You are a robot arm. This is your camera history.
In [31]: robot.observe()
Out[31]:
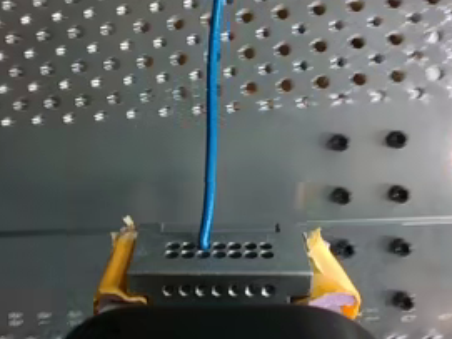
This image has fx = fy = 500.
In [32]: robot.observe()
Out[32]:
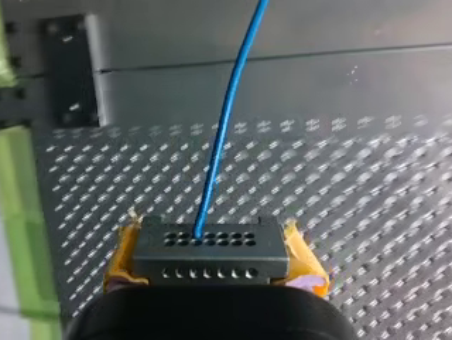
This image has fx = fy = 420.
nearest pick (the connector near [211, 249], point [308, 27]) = connector near [211, 249]
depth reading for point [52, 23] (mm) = 378
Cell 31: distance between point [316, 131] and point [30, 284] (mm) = 199
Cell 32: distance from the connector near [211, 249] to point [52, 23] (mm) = 344
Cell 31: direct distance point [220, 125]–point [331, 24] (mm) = 83
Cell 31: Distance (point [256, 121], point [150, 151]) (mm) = 65
